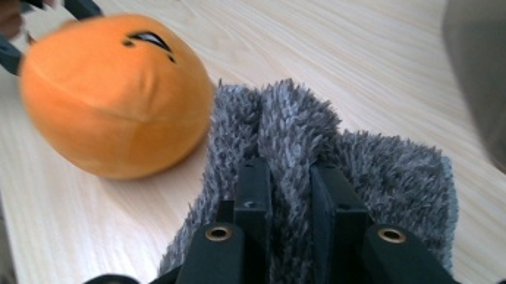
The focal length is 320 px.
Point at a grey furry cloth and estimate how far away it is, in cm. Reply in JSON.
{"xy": [275, 125], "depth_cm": 9.4}
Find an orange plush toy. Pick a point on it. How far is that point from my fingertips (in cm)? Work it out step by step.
Where the fingertips would meet: at (280, 178), depth ~ 11.2 cm
Orange plush toy: at (118, 90), depth ~ 17.8 cm
Forward = object depth - fingertip depth = 17.8 - 11.2 = 6.6 cm
Right of the fingertips ~ -8.5 cm
Down from the fingertips ~ -4.5 cm
Distance = sqrt(forward**2 + right**2 + down**2) = sqrt(6.6**2 + (-8.5)**2 + (-4.5)**2) = 11.7 cm
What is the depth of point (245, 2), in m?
0.405
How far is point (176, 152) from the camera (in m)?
0.220
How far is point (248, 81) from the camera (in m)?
0.304
